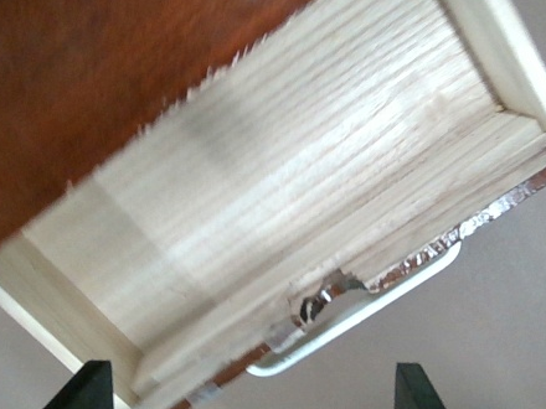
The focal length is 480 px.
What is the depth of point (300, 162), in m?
0.308
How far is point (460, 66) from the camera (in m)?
0.292
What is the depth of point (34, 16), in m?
0.198
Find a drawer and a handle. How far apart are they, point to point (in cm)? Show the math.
Drawer: pixel (397, 117), depth: about 30.1 cm
Handle: pixel (273, 367), depth: about 32.3 cm
Difference across the image: about 18.2 cm
Depth difference = 32.3 - 30.1 = 2.2 cm
Distance = sqrt(difference across the image^2 + depth difference^2) = sqrt(18.2^2 + 2.2^2) = 18.3 cm
